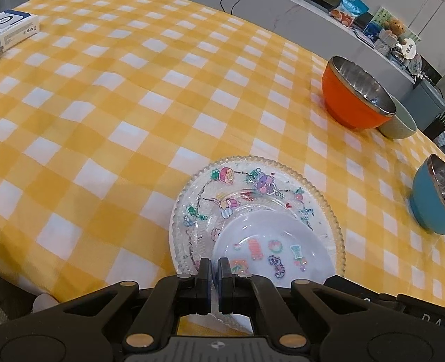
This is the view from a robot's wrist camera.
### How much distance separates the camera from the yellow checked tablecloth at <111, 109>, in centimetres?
Its depth is about 23.2 centimetres.

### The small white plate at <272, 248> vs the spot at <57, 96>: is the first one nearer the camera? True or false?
true

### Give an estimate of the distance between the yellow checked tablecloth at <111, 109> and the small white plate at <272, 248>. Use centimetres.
Just about 19.5 centimetres.

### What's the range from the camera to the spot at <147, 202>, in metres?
Roughly 0.192 metres.

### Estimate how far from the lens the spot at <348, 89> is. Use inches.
Around 11.5 inches.

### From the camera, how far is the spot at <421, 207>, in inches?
Its depth is about 11.0 inches.

